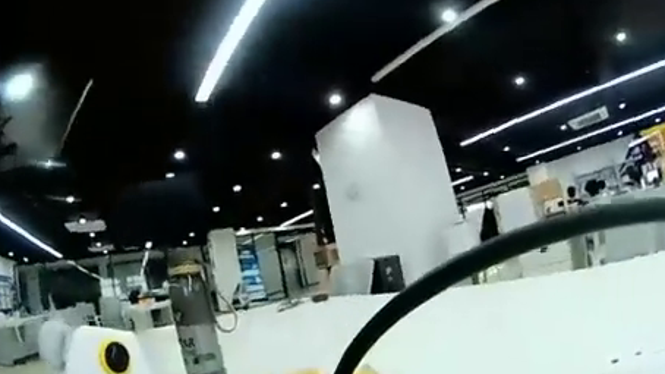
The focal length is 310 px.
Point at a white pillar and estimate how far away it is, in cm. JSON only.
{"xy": [383, 163], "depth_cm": 290.4}
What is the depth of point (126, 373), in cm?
15.5
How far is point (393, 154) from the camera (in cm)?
290.9
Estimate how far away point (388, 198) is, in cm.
288.8
